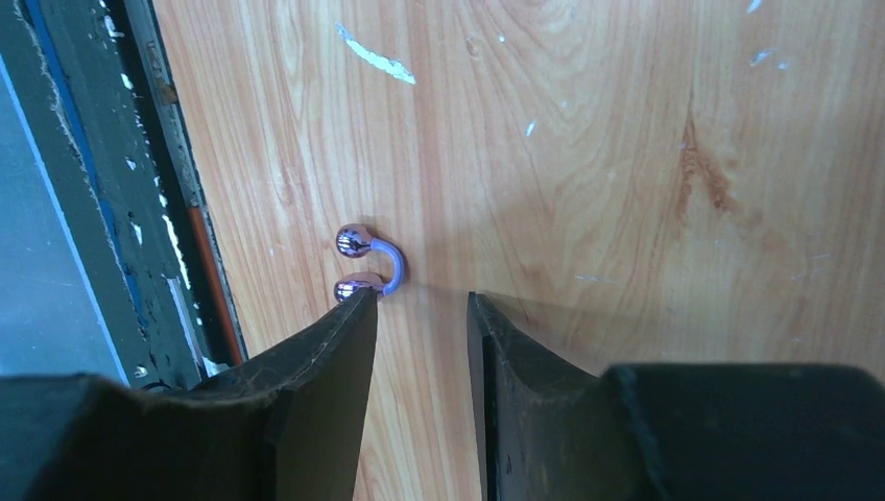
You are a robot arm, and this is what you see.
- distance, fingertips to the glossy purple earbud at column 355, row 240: 0.033 metres
